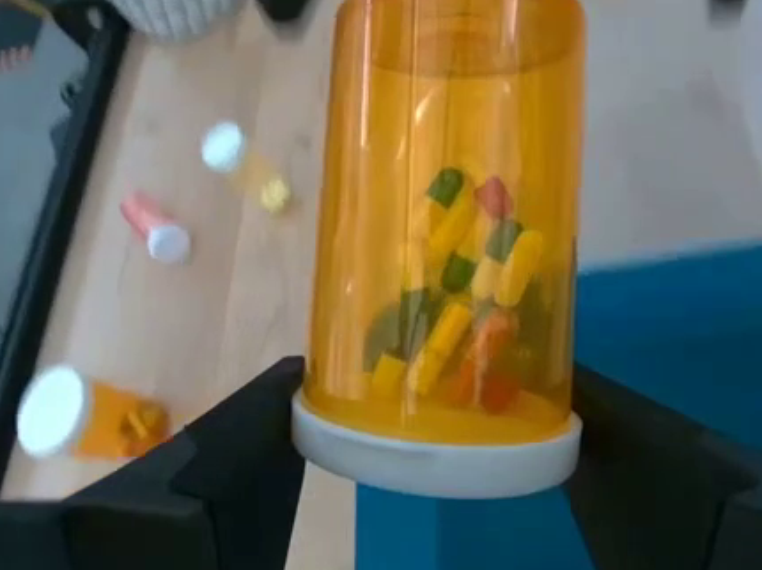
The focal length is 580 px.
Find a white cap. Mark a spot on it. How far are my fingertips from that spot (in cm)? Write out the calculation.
Where the fingertips would meet: pixel (429, 384), depth ≈ 11.0 cm
White cap: pixel (55, 406), depth ≈ 28.7 cm
Ahead = object depth - fingertip depth = 28.7 - 11.0 = 17.7 cm
Right of the fingertips ≈ -17.2 cm
Down from the fingertips ≈ 4.2 cm
Distance = √(ahead² + right² + down²) = √(17.7² + (-17.2)² + 4.2²) = 25.0 cm
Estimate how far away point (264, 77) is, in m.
0.425
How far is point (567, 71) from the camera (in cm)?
8.3
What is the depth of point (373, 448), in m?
0.073
